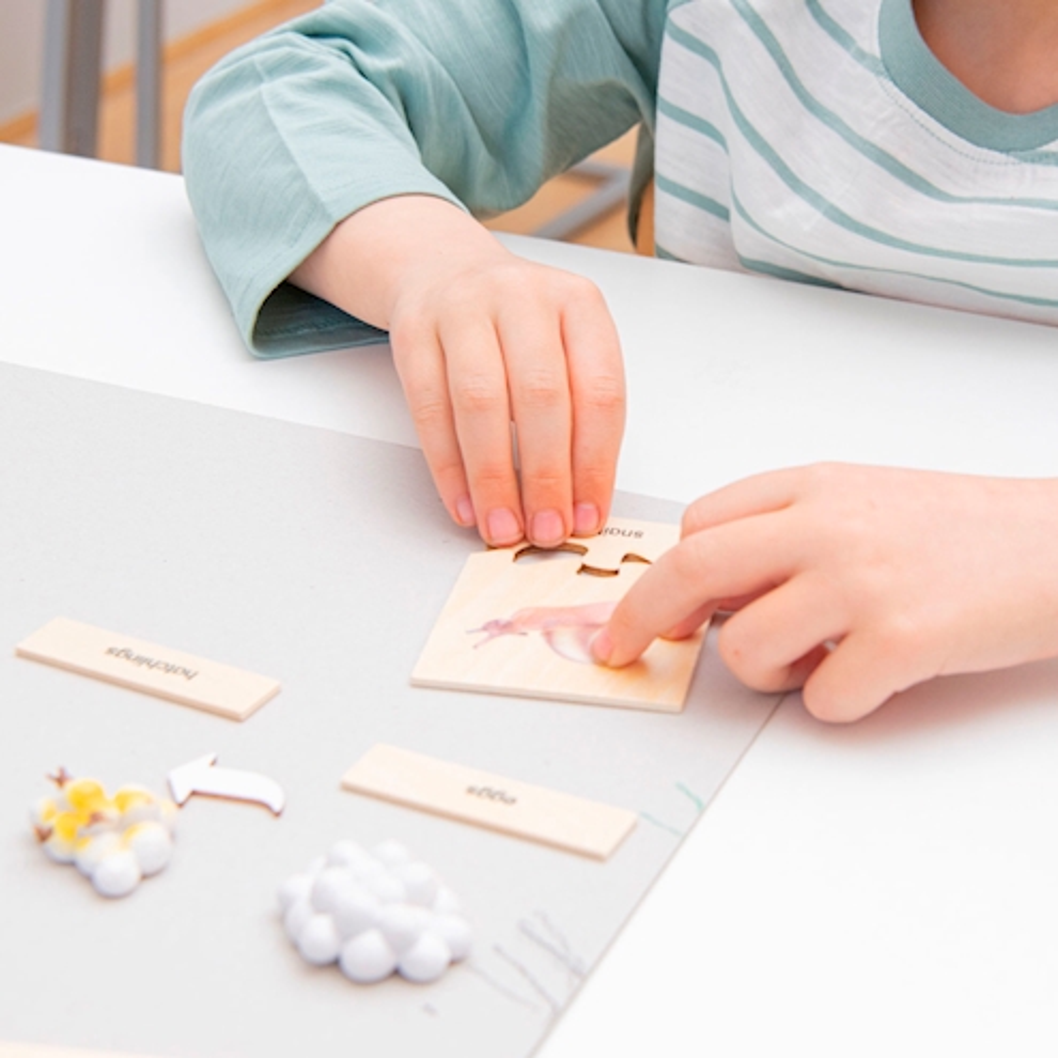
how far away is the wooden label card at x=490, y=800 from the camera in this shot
53.0 cm
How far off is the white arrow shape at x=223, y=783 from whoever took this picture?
53.0 cm
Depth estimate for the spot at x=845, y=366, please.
77.4 cm
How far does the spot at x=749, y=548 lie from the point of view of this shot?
57.4 cm
